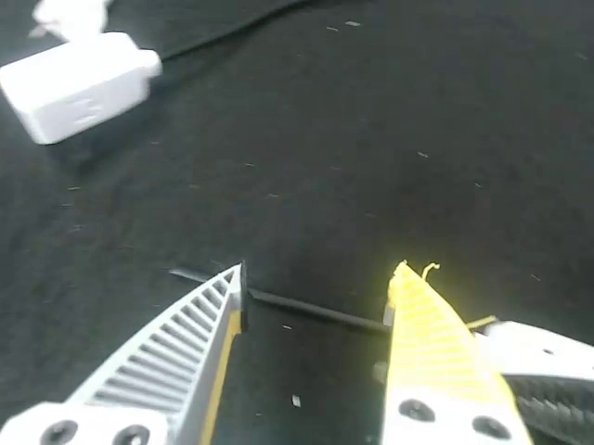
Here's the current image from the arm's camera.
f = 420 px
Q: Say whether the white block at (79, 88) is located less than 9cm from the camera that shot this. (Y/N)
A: N
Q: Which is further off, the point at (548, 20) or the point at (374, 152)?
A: the point at (548, 20)
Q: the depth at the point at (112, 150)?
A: approximately 19.9cm
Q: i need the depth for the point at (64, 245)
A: approximately 18.1cm
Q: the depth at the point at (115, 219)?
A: approximately 18.8cm
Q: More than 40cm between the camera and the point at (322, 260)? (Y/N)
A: N
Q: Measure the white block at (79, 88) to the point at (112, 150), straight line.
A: approximately 3.4cm
